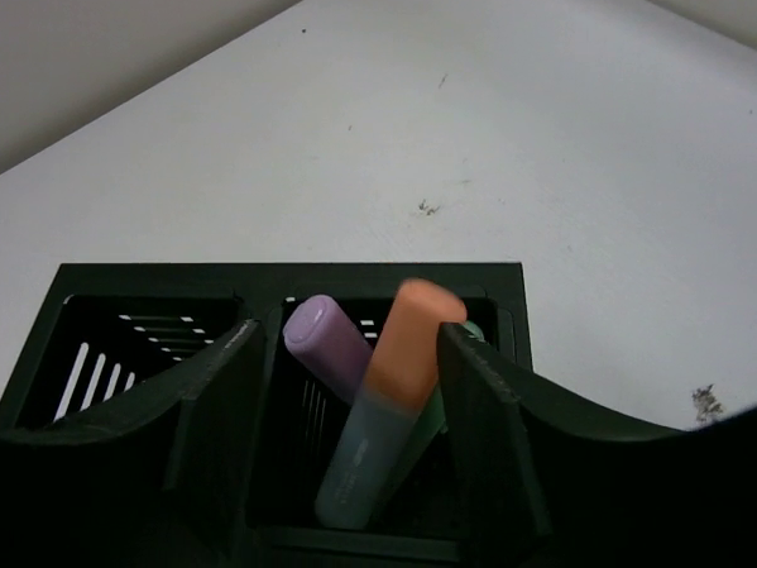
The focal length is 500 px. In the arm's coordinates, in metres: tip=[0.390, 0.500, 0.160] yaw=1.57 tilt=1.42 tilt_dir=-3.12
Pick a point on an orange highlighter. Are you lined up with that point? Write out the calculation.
Orange highlighter: at (410, 340)
Where the gripper would land, going straight down: (361, 371)
Offset right in the image ≈ 0.018 m
Offset up in the image ≈ 0.002 m
Image right, in the arm's axes = (cos(yaw), sin(yaw)) = (cos(1.57), sin(1.57)) = (0.001, 1.000)
Image up, in the arm's axes = (-sin(yaw), cos(yaw)) = (-1.000, 0.001)
Move = offset right × image right + offset up × image up = 0.018 × (0.001, 1.000) + 0.002 × (-1.000, 0.001) = (-0.002, 0.018) m
Goal = tip + move = (0.390, 0.500) + (-0.002, 0.018) = (0.388, 0.518) m
Distance to move = √((-0.002)² + 0.018²) = 0.018 m
Lined up (within 0.02 m)? 0.018 < 0.02, so yes
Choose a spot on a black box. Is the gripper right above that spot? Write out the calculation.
Black box: at (290, 272)
Where the gripper would land, going straight down: (361, 371)
Offset right in the image ≈ -0.025 m
Offset up in the image ≈ 0.035 m
Image right, in the arm's axes = (cos(yaw), sin(yaw)) = (cos(1.57), sin(1.57)) = (0.001, 1.000)
Image up, in the arm's axes = (-sin(yaw), cos(yaw)) = (-1.000, 0.001)
Move = offset right × image right + offset up × image up = -0.025 × (0.001, 1.000) + 0.035 × (-1.000, 0.001) = (-0.035, -0.025) m
Goal = tip + move = (0.390, 0.500) + (-0.035, -0.025) = (0.355, 0.475) m
Distance to move = √((-0.035)² + (-0.025)²) = 0.043 m
Lined up (within 0.02 m)? 0.043 ≥ 0.02, so no
